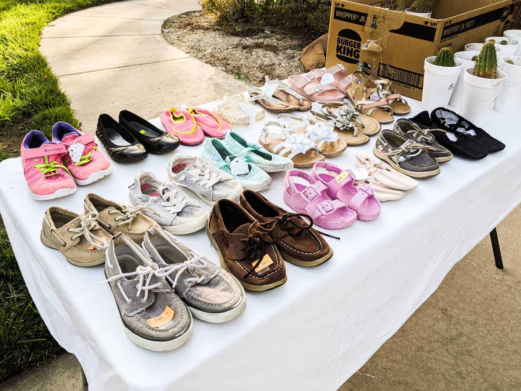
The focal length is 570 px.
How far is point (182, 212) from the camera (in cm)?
111.0
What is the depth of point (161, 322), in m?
0.90
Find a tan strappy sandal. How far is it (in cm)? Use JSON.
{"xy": [318, 135], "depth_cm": 132.2}
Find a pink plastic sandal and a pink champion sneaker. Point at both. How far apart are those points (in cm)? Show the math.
Pink plastic sandal: at (316, 202), depth ≈ 114.7 cm
Pink champion sneaker: at (45, 167), depth ≈ 122.2 cm
Offset in the image plane ≈ 58.1 cm
Depth offset = 122.2 − 114.7 = 7.5 cm
Total distance = √(offset in the image plane² + depth offset²) = √(58.1² + 7.5²) = 58.6 cm
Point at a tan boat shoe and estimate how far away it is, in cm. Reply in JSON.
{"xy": [120, 217], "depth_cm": 107.5}
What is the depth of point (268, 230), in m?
1.02
